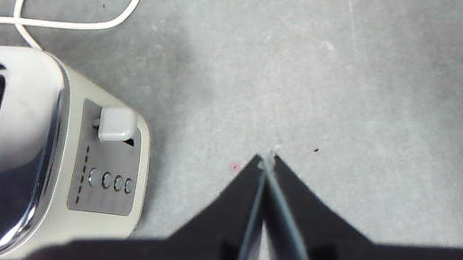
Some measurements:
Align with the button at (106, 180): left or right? left
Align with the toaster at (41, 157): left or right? left
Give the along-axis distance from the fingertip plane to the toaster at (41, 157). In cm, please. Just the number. 13
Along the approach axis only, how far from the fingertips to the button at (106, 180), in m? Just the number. 0.17
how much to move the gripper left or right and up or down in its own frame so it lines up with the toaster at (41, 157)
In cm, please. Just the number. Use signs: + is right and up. -16, -7
